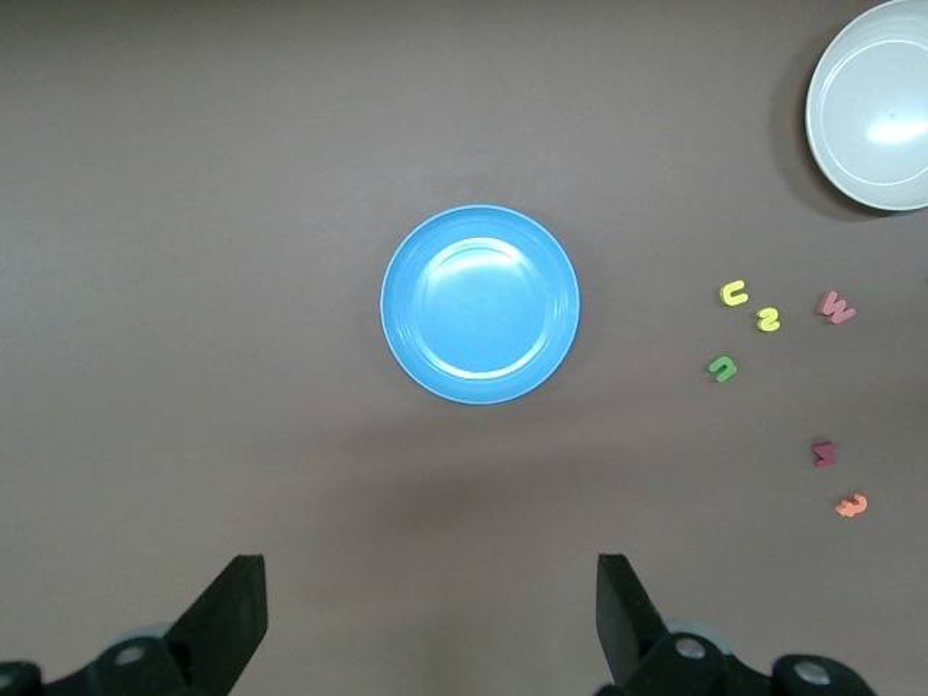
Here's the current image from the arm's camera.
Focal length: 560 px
Prompt: What's the camera's distance to the blue plate at (479, 305)? Reply in plain English.
Response: The depth is 23 inches.

Prompt: What's the blue plate at (479, 305)'s width? Reply in plain English.
Response: Just about 8 inches.

